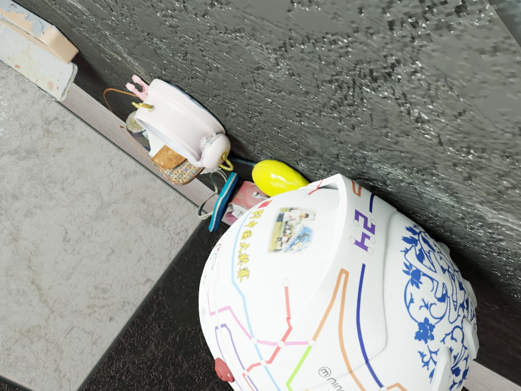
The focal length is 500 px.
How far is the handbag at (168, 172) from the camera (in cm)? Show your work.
Edge pixels: (108, 87), (191, 181)
Physical size ≈ 19.1 cm
Size in the image = sqrt((191 - 108)^2 + (181 - 87)^2) = 125 px
Depth = focal length * physical size / size in the image = 500 * 19.1 / 125 = 76.4 cm
